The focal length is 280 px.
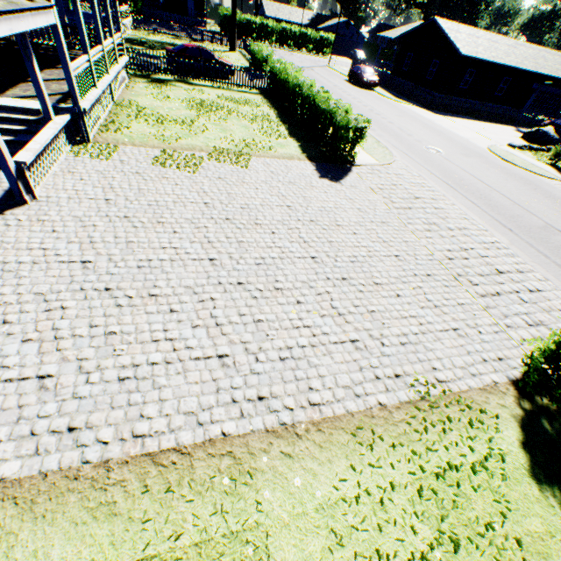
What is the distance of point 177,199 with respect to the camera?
314 inches

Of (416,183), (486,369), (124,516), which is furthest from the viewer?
(416,183)

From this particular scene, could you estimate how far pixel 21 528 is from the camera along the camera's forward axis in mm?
2916

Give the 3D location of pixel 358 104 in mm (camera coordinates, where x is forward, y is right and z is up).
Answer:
(23141, 6400, 14499)

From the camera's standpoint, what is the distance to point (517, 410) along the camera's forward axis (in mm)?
4941

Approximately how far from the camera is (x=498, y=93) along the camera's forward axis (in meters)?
33.3

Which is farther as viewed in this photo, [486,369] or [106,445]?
[486,369]

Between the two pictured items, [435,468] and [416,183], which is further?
[416,183]

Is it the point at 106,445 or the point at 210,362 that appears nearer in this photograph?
the point at 106,445

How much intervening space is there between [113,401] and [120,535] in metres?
1.52

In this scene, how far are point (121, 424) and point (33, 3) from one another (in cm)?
922

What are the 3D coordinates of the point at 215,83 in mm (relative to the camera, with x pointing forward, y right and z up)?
(19609, -4565, 13757)

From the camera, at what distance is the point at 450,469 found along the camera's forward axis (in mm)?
4039

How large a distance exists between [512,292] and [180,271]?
8.41 meters

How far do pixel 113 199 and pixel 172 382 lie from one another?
563 cm

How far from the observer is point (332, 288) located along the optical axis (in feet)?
21.0

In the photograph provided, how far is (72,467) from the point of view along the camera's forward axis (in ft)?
11.0

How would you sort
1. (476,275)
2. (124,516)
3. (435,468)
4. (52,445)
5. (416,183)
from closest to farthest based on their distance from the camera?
(124,516) < (52,445) < (435,468) < (476,275) < (416,183)

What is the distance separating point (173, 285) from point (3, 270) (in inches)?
120

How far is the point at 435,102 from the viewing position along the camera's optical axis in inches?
1187

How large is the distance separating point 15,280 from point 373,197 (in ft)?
33.8

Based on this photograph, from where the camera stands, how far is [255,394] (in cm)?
434

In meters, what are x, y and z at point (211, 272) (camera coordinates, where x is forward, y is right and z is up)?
(6.11, -1.50, 0.18)
